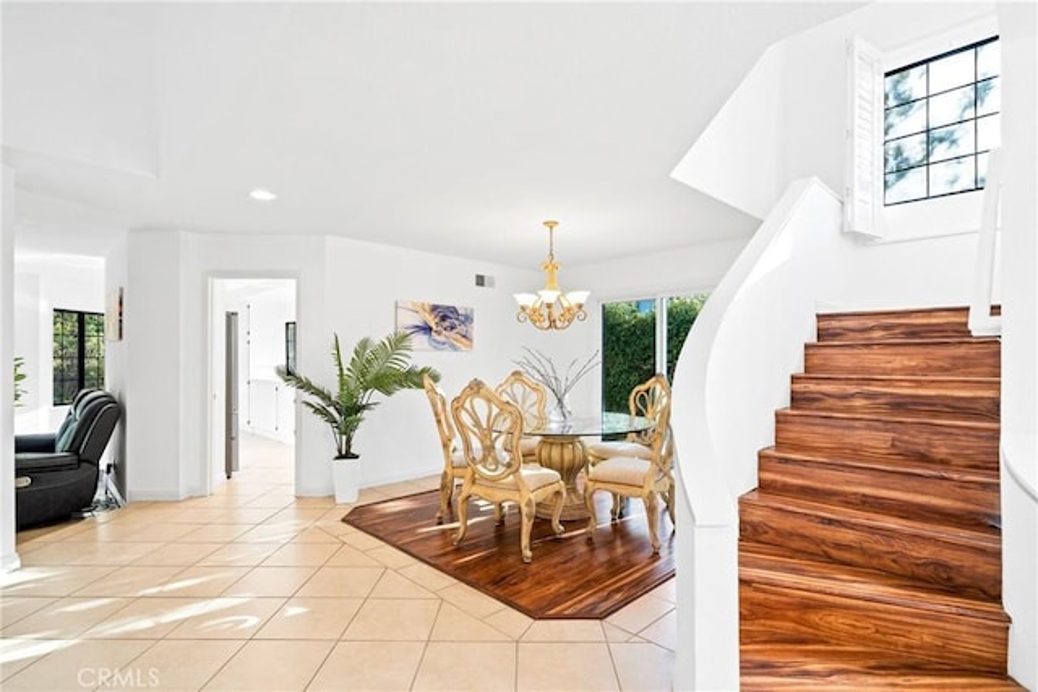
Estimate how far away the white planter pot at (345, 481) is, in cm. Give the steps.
Edge pixels: (345, 458), (345, 504)
Physical span ≈ 39.7 cm
Span in pixels = 504 − 458 = 46 px
Focal length ≈ 510 px
Depth = focal length × physical span / span in pixels = 510 × 39.7 / 46 = 440.2 cm
